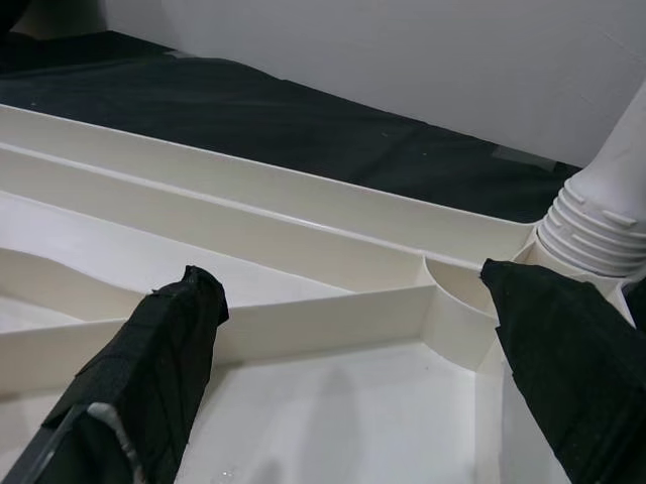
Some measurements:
farther from camera (the leg seen at (597, 221) vs the spot at pixel (324, 101)) - The spot at pixel (324, 101)
further back: the spot at pixel (584, 26) or the spot at pixel (14, 308) - The spot at pixel (584, 26)
nearest to cam (the spot at pixel (339, 235)|the spot at pixel (590, 417)) - The spot at pixel (590, 417)
estimated 3D distance, the leg seen at (597, 221) to the spot at pixel (14, 308) - 27.7 centimetres
lens-to-spot at pixel (555, 324) distance - 7.7 centimetres
d(the spot at pixel (584, 26), the spot at pixel (590, 417)) - 47.7 centimetres
camera range to the spot at pixel (122, 355) - 6.3 centimetres
distance between the spot at pixel (122, 355) and the spot at pixel (555, 324) - 7.6 centimetres
